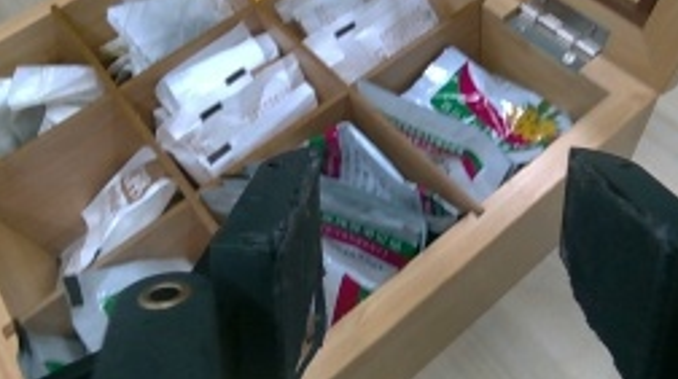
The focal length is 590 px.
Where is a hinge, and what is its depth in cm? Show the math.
Pixel: (558, 28)
Edges: (523, 5), (597, 54)
Apparent size = √((597 - 523)² + (54 - 5)²) = 89 px
Physical size ≈ 3.6 cm
Depth = focal length · physical size / apparent size = 590 · 3.6 / 89 = 23.9 cm
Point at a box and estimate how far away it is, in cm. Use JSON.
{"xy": [593, 41], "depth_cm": 22.3}
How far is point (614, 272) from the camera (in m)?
0.079
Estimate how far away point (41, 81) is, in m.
0.258
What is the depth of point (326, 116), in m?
0.219
